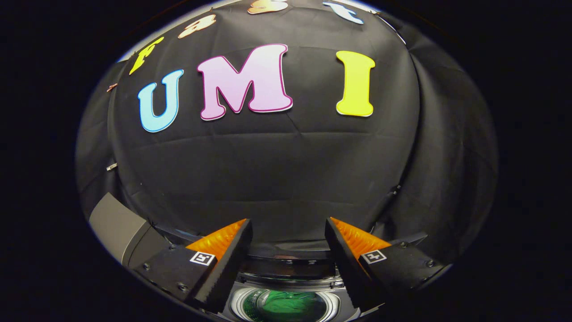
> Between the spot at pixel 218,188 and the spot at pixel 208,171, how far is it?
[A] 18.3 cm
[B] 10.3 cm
B
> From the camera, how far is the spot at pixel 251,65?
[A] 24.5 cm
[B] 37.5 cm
B
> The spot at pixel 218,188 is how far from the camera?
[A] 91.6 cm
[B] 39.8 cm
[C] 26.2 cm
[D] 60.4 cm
D
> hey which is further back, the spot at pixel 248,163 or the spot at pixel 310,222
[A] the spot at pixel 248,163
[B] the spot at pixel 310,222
B
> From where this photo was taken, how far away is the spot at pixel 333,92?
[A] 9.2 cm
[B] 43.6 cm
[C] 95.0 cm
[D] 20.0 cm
B
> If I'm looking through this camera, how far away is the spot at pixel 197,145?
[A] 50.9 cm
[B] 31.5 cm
A
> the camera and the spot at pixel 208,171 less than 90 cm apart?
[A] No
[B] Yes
B
